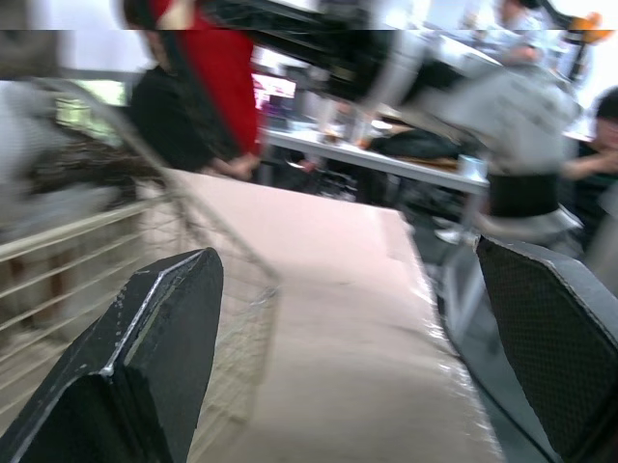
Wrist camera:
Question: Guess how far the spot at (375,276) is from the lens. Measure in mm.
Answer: 444 millimetres

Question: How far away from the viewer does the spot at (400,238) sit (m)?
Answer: 0.573 metres

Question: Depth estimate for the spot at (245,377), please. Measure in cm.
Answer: 26.6 centimetres

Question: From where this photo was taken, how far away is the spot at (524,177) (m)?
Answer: 0.279 metres

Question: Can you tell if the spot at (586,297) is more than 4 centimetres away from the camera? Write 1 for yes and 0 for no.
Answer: 1

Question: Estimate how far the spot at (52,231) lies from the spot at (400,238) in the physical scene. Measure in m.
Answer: 0.484 metres

